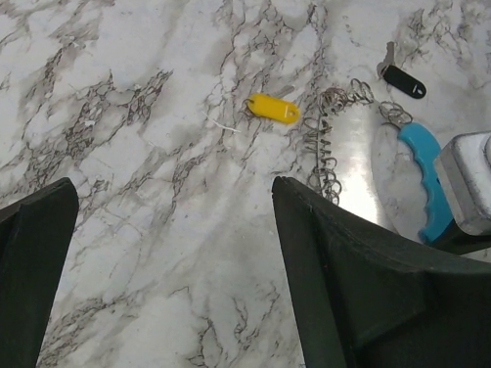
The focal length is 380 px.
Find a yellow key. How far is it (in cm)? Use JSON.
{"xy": [271, 106], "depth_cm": 35.3}
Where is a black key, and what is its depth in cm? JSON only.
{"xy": [405, 80], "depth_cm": 38.6}
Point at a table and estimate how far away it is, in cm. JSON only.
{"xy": [121, 16], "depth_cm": 38.9}
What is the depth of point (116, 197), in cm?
30.9
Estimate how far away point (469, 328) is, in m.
0.051
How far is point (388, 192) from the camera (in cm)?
33.6
